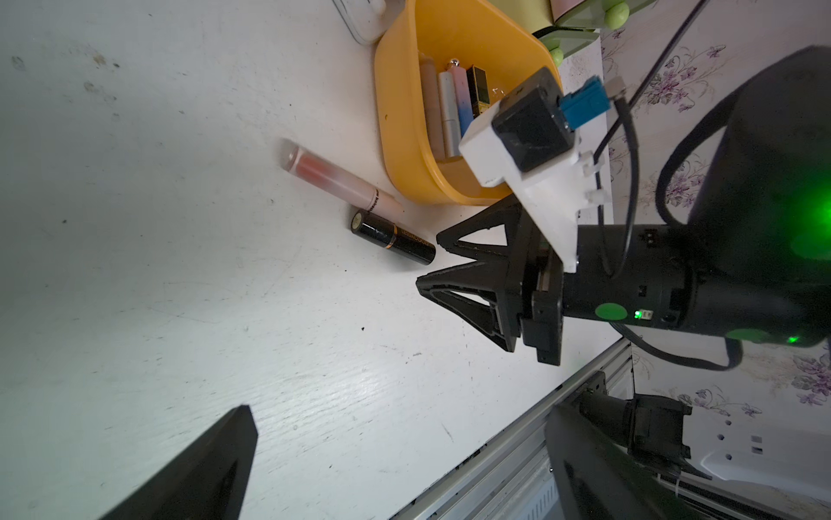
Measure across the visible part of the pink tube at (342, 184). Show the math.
Actual size ≈ 9.3 cm
Endpoints: (287, 155), (402, 216)
Size in the image = √((402 − 287)² + (216 − 155)²) = 130 px
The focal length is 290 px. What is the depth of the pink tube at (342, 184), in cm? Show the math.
Depth = focal length × actual size ÷ size in the image = 290 × 9.3 ÷ 130 = 20.7 cm
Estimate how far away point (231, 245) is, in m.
0.18
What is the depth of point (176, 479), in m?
0.07
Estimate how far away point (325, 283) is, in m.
0.21
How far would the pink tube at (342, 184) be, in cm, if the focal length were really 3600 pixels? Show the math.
Depth = focal length × actual size ÷ size in the image = 3600 × 9.3 ÷ 130 = 257.5 cm
